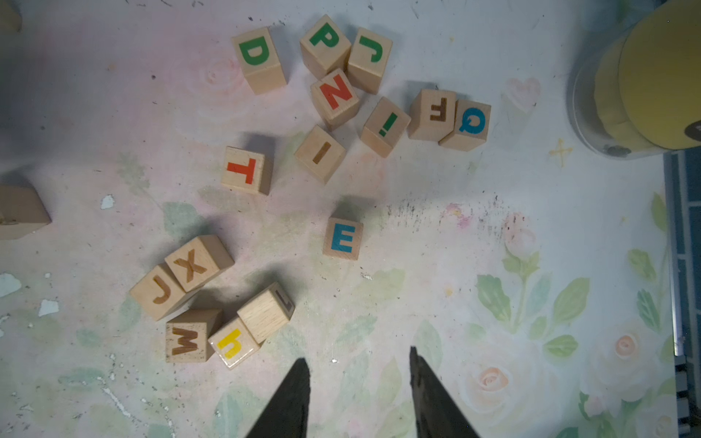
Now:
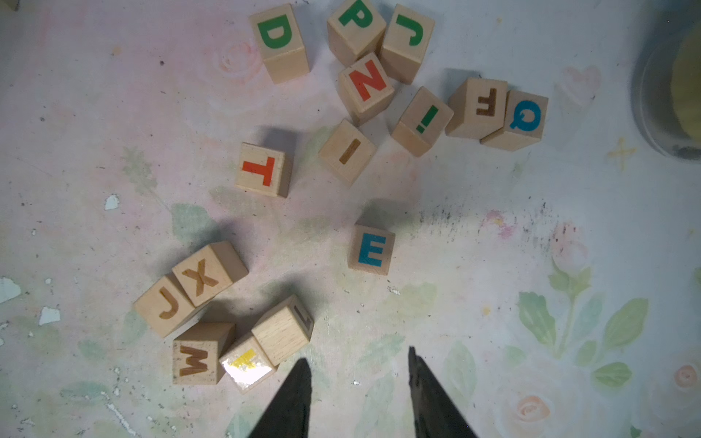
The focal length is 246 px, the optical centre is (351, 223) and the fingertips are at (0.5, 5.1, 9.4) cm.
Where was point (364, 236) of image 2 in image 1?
[336, 226]
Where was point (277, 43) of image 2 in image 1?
[256, 60]
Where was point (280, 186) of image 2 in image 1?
[261, 184]
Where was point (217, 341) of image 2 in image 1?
[206, 323]
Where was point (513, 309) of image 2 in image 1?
[472, 290]
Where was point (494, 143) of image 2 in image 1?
[449, 144]
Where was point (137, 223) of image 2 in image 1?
[131, 220]
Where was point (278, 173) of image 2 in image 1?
[259, 172]
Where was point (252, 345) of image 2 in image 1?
[237, 325]
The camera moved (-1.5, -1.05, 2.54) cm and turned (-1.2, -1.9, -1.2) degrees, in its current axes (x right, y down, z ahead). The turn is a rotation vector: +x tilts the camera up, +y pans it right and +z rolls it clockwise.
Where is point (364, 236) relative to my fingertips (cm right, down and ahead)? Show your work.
Match in image 1: (336, 226)
Lens distortion: small
Without the rotation = (336, 226) rotated by (1.2, 1.9, 1.2) degrees = (344, 221)
Shift in x = 344 - 364 = -20 px
Pixels from centre = 344 - 351 = -7 px
Depth = (focal length × move right - pixels from centre × move ahead) / shift = (246 × (-1.5) - (-7) × 2.54) / (-20) = (-369 - (-17.78)) / (-20) = -351.22 / (-20) = 17.6 cm
Right of the camera = (x - centre x) × depth / focal length = (364 - 351) × 17.6 / 246 = 0.9 cm
Down from the camera = (y - centre y) × depth / focal length = (236 - 223) × 17.6 / 246 = 0.9 cm
From the fingertips = (right, down, depth) - fingertips = (0.9, 0.9, 17.6) - (0.5, 5.1, 9.4) = (0.4, -4.2, 8.2) cm
Between the fingers? no
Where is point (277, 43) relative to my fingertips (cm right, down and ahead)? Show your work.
Match in image 1: (256, 60)
Lens distortion: small
Without the rotation = (256, 60) rotated by (1.2, 1.9, 1.2) degrees = (267, 53)
Shift in x = 267 - 277 = -10 px
Pixels from centre = 267 - 351 = -84 px
Depth = (focal length × move right - pixels from centre × move ahead) / shift = (246 × (-1.5) - (-84) × 2.54) / (-10) = (-369 - (-213.36)) / (-10) = -155.64 / (-10) = 15.6 cm
Right of the camera ≈ -4.7 cm
Down from the camera ≈ -10.7 cm
From the fingertips = (right, down, depth) - fingertips = (-4.7, -10.7, 15.6) - (0.5, 5.1, 9.4) = (-5.2, -15.8, 6.2) cm
Between the fingers? no
